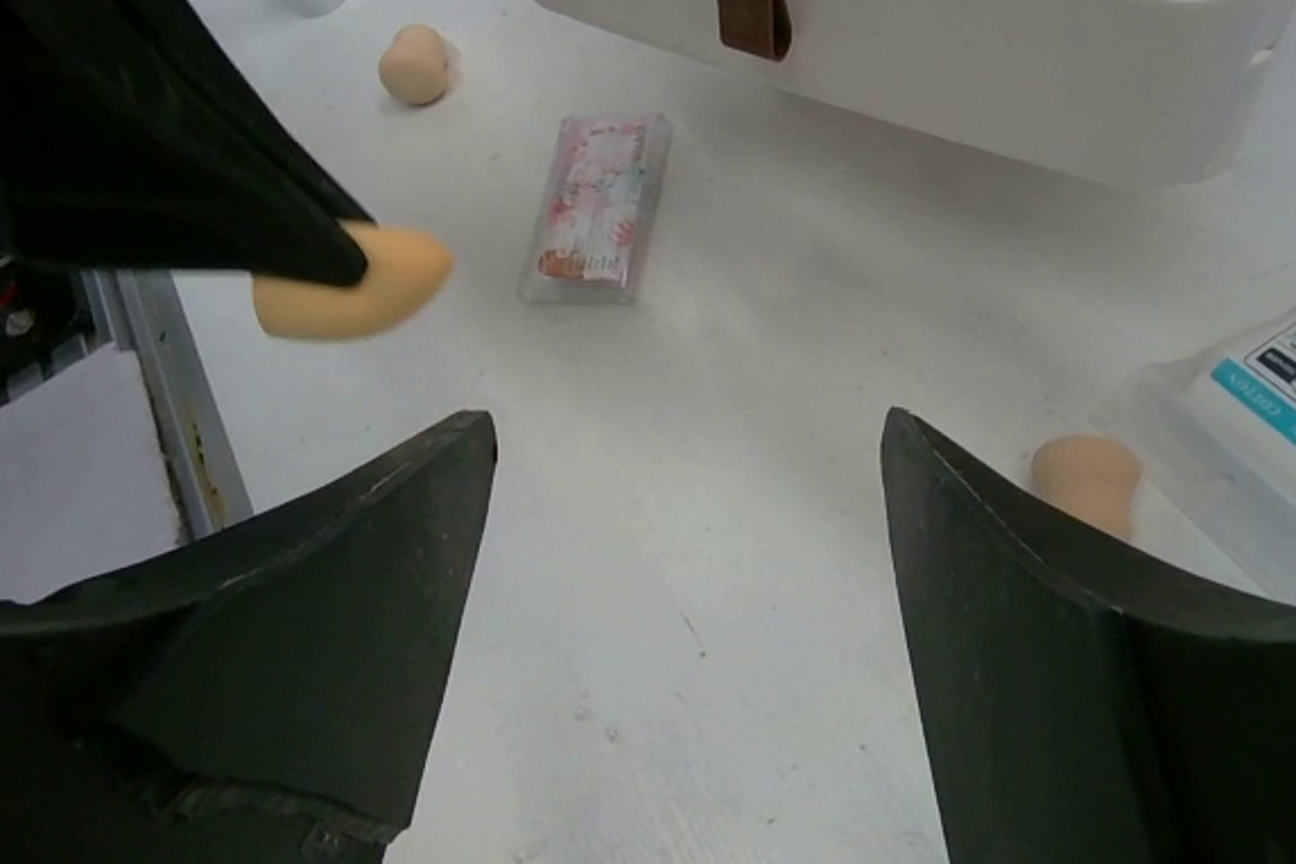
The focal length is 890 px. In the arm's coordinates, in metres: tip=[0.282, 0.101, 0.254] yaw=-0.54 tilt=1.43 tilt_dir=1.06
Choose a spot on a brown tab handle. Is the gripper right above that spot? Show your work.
Brown tab handle: at (756, 28)
Where the gripper would land: (821, 683)
Gap right in the picture ~ 0.006 m (as if seen from straight overhead; perspective puts the point's pixel left of the landing spot)
Gap up in the picture ~ 0.157 m
Picture right, in the arm's axes = (cos(yaw), sin(yaw)) = (cos(-0.54), sin(-0.54)) = (0.858, -0.514)
Picture up, in the arm's axes = (-sin(yaw), cos(yaw)) = (0.514, 0.858)
Move = gap right * picture right + gap up * picture up = 0.006 * (0.858, -0.514) + 0.157 * (0.514, 0.858) = (0.086, 0.132) m
New position = tip + move = (0.282, 0.101) + (0.086, 0.132) = (0.368, 0.233) m
Distance to move = sqrt(0.086**2 + 0.132**2) = 0.158 m
Lined up (within 0.02 m)? 0.158 >= 0.02, so no
